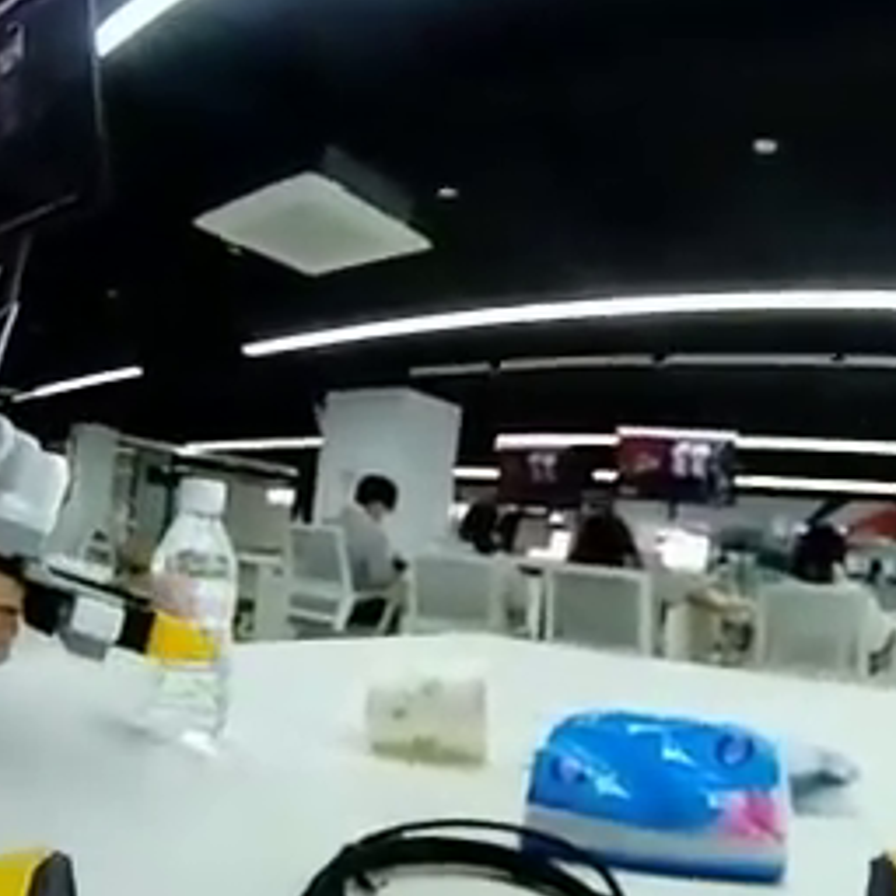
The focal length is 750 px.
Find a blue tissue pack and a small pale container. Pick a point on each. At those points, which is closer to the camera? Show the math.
Blue tissue pack: pixel (659, 782), depth ≈ 34.9 cm
Small pale container: pixel (428, 712), depth ≈ 50.2 cm
Compare the depths: 34.9 < 50.2
Answer: blue tissue pack
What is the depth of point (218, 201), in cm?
372.3
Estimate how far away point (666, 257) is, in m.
3.904
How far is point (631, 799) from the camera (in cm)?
34.5
